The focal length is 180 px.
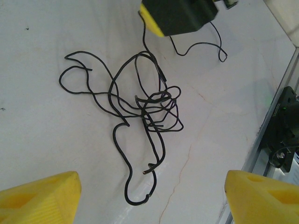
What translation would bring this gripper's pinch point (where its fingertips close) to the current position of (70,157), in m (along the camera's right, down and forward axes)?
(-0.072, 0.006, 0.068)

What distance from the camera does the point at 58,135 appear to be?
0.16m

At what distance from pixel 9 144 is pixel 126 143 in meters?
0.10

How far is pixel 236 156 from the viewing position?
10.43 inches

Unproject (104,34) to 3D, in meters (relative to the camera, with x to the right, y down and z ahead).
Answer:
(-0.053, -0.091, 0.215)

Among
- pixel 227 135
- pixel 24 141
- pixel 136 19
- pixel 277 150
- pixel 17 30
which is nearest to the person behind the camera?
pixel 24 141

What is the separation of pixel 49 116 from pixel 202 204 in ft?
0.62

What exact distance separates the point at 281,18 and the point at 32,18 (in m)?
0.62

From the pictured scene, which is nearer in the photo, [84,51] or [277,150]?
[84,51]

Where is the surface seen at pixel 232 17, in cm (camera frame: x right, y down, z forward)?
(17.5, -20.0, 38.3)

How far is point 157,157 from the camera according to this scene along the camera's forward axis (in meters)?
0.20

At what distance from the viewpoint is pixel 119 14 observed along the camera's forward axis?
0.24 meters

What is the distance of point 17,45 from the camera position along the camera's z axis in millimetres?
167

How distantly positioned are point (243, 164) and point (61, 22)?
0.30 metres

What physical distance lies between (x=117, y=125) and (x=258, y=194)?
0.467ft

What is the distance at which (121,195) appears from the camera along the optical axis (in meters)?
0.17

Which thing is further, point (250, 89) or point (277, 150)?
point (250, 89)

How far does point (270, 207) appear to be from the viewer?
0.06 m

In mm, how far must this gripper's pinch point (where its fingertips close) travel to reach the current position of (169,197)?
119

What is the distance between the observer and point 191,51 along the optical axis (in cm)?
28.4

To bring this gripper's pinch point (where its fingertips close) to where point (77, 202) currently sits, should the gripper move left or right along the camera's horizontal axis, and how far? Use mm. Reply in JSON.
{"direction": "left", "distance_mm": 39}

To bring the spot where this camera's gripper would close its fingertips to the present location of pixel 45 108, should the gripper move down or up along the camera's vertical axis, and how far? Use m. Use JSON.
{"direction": "up", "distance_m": 0.038}

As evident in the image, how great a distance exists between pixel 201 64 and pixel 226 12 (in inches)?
7.00

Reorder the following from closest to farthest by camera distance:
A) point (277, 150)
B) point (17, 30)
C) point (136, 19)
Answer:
point (17, 30) → point (136, 19) → point (277, 150)

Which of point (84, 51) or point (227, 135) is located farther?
point (227, 135)

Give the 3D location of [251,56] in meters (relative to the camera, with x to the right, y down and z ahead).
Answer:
(0.207, -0.113, 0.372)

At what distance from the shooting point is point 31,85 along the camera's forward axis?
0.16 meters
